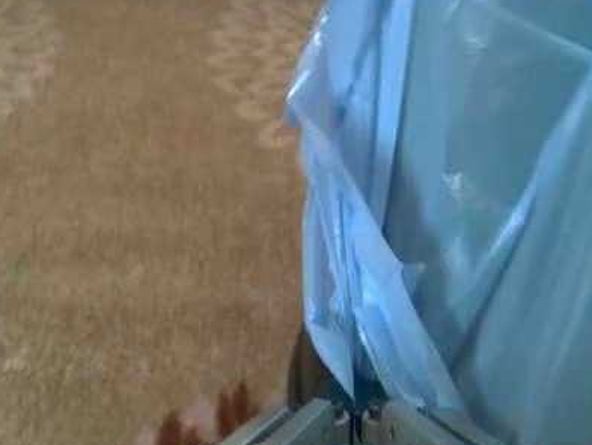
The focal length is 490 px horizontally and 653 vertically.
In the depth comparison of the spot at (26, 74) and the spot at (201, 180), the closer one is the spot at (201, 180).
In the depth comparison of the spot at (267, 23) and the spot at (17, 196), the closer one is the spot at (17, 196).
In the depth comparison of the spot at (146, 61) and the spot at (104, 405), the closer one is the spot at (104, 405).
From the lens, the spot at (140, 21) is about 643 mm away.
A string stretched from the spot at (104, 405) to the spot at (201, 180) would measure 189 mm.
